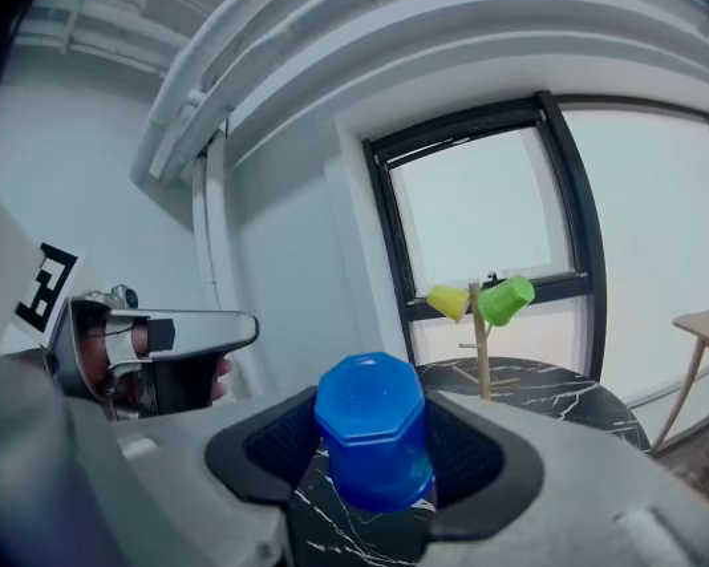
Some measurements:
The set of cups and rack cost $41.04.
**Distance from camera: which is greater, the spot at x=417, y=343 or the tree at x=482, y=347?**
the spot at x=417, y=343

**Hey, which is nearer the camera, the spot at x=372, y=387 or the spot at x=341, y=185?**
the spot at x=372, y=387

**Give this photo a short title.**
Gripper Holding a Blue Cup

**How much extra depth does the spot at x=531, y=138 have over the blue cup at x=376, y=432? Report lengths in millimeters.**
about 550 mm

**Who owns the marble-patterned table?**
The photo can't show who owns the table.

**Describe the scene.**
A gripper holds a blue cup above a dark, marble-patterned table in a pale room. A wooden rack on the table holds a yellow cup and a green cup, with a black-framed window behind it. Another gripper-like device is on the left, and white pipes run along the wall and ceiling.

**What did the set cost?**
The set cost $41.04.

